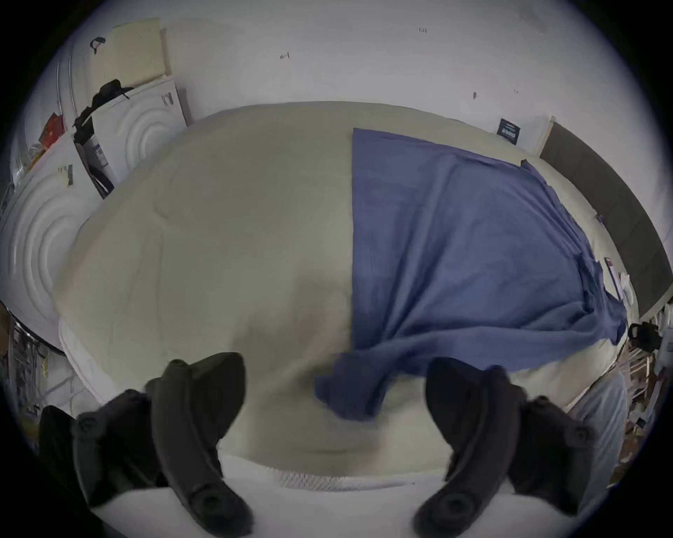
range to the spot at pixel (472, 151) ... 39.7 centimetres.
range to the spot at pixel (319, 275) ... 17.5 centimetres.
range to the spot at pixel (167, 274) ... 17.3 centimetres.
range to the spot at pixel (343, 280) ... 17.3 centimetres.
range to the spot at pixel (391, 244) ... 19.4 centimetres.
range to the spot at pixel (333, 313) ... 15.6 centimetres.
